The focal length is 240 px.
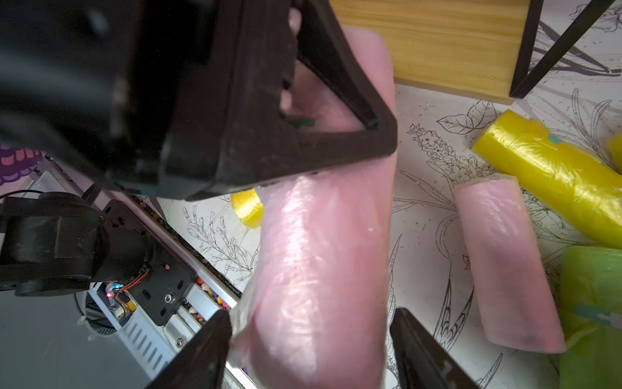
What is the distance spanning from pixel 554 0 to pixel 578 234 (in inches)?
11.17

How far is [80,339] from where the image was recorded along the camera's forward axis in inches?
12.73

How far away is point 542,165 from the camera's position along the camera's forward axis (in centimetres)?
21.9

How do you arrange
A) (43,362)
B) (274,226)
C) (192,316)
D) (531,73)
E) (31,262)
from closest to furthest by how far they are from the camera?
1. (274,226)
2. (31,262)
3. (531,73)
4. (192,316)
5. (43,362)

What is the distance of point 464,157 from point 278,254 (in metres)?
0.276

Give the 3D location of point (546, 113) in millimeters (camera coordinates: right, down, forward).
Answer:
(271, -87, 269)

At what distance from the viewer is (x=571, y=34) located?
19.3 centimetres

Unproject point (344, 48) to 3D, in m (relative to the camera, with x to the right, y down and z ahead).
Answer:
(0.012, -0.047, 0.079)

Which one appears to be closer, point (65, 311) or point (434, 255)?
point (434, 255)

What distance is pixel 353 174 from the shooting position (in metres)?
0.092

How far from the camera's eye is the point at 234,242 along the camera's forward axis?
314mm

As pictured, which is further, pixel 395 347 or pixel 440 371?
pixel 395 347

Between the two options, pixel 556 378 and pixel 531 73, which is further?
pixel 531 73

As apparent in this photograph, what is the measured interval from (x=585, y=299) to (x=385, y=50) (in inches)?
9.83

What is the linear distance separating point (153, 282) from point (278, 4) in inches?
14.03

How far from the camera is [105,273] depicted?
27.7 centimetres

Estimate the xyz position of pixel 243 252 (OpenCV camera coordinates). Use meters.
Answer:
(-0.088, 0.070, 0.307)

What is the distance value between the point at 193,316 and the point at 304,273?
288 mm

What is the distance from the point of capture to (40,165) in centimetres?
44.5

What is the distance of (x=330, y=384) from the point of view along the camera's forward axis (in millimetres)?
80

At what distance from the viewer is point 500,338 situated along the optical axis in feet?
0.662

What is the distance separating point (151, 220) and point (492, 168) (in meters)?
0.457

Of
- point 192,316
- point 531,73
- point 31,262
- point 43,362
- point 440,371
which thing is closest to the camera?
point 440,371
